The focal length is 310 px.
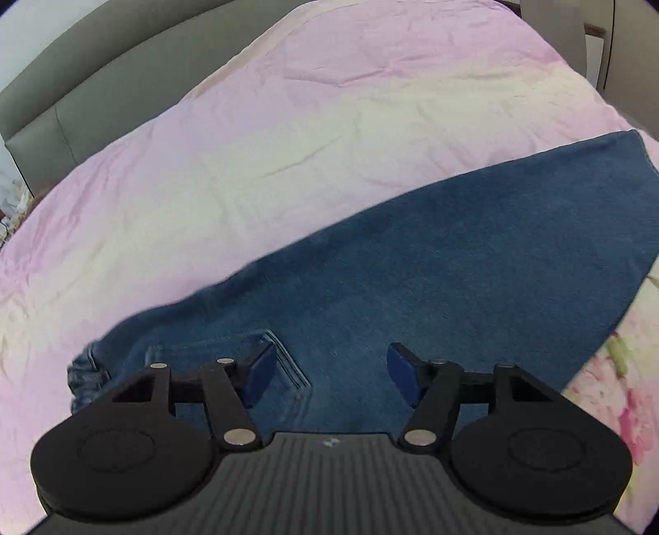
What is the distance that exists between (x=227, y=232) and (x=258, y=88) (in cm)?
38.5

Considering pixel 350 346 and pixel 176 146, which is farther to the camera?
pixel 176 146

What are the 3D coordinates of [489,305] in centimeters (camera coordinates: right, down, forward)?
(12.5, 2.5, 23.4)

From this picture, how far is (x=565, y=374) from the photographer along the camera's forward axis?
0.611ft

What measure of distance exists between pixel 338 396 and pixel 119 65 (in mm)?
1065

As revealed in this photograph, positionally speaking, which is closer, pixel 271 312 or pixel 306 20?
pixel 271 312

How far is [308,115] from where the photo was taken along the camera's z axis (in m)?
0.45

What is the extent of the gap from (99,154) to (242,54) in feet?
1.46

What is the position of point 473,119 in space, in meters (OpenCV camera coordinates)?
(0.203, -0.233, 0.391)

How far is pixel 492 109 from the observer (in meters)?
0.40

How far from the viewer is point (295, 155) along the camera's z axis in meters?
0.40

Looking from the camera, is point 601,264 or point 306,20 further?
point 306,20

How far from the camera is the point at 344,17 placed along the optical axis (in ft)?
1.79

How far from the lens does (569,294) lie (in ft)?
0.74

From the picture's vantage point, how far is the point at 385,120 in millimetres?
413

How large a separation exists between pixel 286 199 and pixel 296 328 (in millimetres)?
171

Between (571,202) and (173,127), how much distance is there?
0.68 metres

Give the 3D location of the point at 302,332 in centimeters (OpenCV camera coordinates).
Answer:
(-3.0, 4.7, 25.0)

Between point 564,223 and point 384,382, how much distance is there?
255 mm

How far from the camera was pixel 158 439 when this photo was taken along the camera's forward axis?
0.05 m

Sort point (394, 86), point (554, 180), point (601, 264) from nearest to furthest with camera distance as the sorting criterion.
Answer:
point (601, 264), point (554, 180), point (394, 86)

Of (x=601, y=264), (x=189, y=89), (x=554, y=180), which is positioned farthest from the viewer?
(x=189, y=89)

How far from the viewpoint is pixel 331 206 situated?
33.6 centimetres
